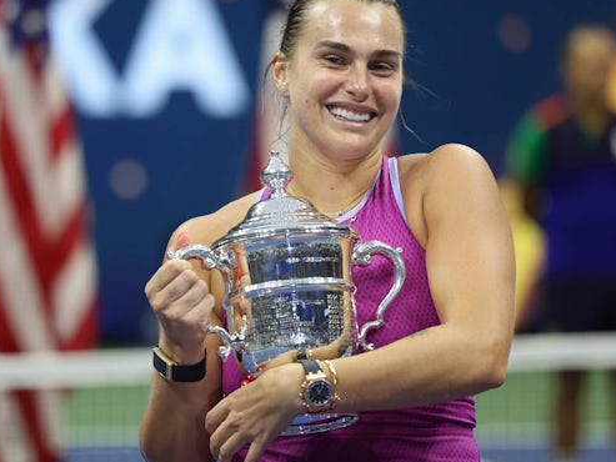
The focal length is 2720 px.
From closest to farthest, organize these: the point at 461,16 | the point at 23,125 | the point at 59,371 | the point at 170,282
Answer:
the point at 170,282 < the point at 59,371 < the point at 23,125 < the point at 461,16

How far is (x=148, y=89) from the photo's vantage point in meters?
21.2

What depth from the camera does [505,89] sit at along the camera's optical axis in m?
21.2

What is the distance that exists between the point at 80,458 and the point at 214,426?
38.2 feet

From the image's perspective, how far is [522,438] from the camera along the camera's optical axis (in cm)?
1612

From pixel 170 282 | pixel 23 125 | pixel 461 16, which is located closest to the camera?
pixel 170 282

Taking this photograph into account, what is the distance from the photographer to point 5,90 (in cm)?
1192

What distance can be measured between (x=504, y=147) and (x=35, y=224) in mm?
9655

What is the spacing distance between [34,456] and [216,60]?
955 centimetres

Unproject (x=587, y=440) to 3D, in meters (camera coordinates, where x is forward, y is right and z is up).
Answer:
(16.43, 1.69, -1.26)

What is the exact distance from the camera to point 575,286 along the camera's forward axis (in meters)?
12.1

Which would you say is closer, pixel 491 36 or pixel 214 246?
pixel 214 246

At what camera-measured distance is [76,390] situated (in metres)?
19.1

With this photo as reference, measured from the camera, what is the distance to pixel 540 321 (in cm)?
1916

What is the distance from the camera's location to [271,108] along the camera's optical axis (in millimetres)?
5047

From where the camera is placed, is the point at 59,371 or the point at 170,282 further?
the point at 59,371

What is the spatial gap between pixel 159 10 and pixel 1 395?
965cm

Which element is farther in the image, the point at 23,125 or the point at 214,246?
the point at 23,125

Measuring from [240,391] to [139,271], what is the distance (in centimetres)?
1861

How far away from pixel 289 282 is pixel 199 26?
55.4 ft

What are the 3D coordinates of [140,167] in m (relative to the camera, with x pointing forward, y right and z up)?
(21.78, -1.34, 0.50)

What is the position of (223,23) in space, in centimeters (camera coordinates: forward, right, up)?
(2102, -66, 161)

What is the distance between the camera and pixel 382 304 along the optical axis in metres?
3.75
